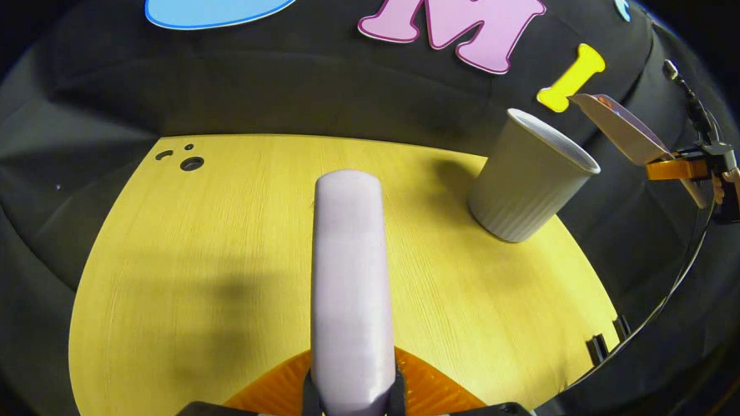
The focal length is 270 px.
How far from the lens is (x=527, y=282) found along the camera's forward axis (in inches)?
17.19

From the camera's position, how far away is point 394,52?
44.5cm

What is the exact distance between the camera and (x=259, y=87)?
46.8 centimetres

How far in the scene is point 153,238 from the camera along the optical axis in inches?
12.56

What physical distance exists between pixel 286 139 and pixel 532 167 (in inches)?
21.42

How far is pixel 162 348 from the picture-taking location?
0.203 meters

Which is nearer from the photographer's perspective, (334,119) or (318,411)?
(318,411)

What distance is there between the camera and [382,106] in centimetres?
56.7

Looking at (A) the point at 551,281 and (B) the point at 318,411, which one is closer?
(B) the point at 318,411

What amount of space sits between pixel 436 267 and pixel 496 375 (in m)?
0.223

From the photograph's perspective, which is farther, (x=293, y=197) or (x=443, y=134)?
(x=443, y=134)

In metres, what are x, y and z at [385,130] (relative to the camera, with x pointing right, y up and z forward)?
(0.041, 0.217, 0.632)

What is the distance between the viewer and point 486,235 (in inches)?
20.12

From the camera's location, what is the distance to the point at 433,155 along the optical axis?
2.375 ft

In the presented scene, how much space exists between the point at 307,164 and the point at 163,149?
37.7 cm

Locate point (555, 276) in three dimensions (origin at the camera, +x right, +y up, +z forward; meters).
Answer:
(0.416, -0.159, 0.471)

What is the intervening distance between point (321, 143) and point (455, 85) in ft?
1.178
